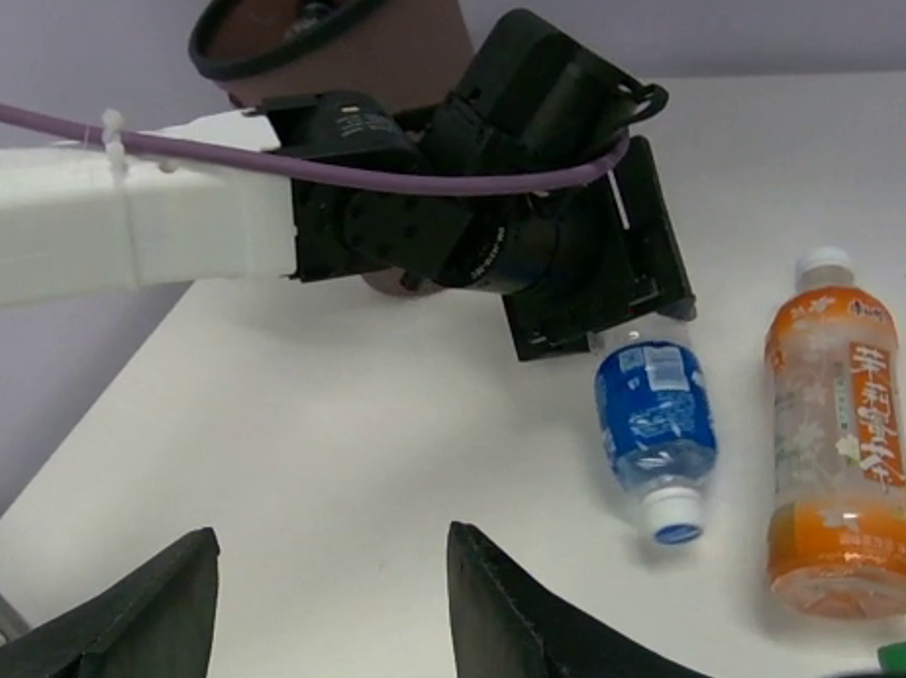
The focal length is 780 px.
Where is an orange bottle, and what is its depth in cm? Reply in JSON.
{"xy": [846, 535], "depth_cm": 34.5}
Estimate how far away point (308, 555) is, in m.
0.564
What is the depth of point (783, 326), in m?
0.427
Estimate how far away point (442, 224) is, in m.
0.329
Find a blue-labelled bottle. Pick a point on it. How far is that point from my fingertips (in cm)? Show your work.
Where the fingertips would meet: at (331, 545), depth ≈ 14.9 cm
Blue-labelled bottle: at (650, 381), depth ≈ 43.0 cm
Forward = object depth − fingertip depth = 43.0 − 14.9 = 28.1 cm
Right of the fingertips ≈ 16.7 cm
Down from the fingertips ≈ -5.5 cm
Total distance = √(forward² + right² + down²) = √(28.1² + 16.7² + (-5.5)²) = 33.1 cm
